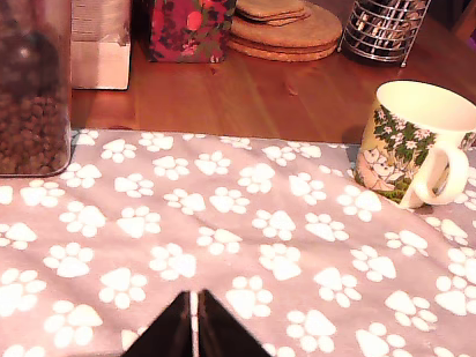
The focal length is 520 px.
The width across the cream mug works out to 8 centimetres.
Comparing how far the floral tissue box and the cream mug are from the camera, the nearer is the cream mug.
From the floral tissue box near column 192, row 1 to the cream mug near column 411, row 144 it is 29 centimetres.
